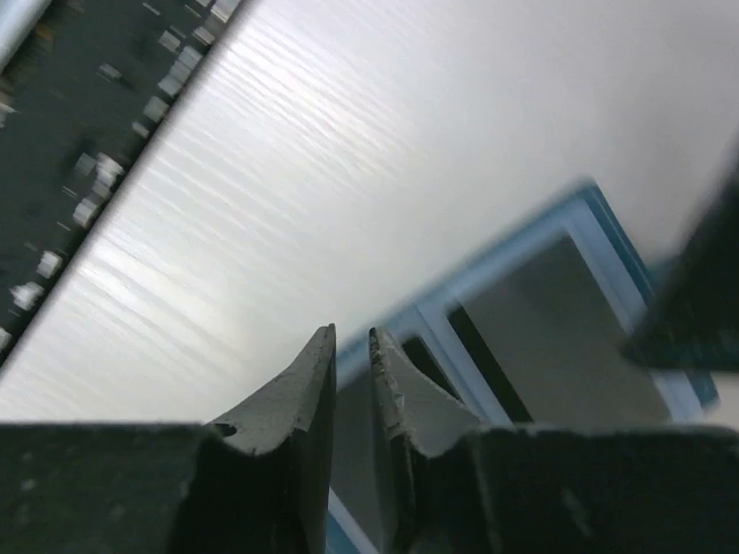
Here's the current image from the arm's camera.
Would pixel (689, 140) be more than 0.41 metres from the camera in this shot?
no

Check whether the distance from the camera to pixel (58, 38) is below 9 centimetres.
no

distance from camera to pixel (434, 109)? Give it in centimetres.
I'd estimate 17.9 centimetres.

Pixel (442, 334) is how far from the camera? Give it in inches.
It's roughly 6.9 inches from the lens.

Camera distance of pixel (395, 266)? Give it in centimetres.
It's roughly 18.0 centimetres from the lens.

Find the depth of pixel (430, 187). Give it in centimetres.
That's 18.0 centimetres.

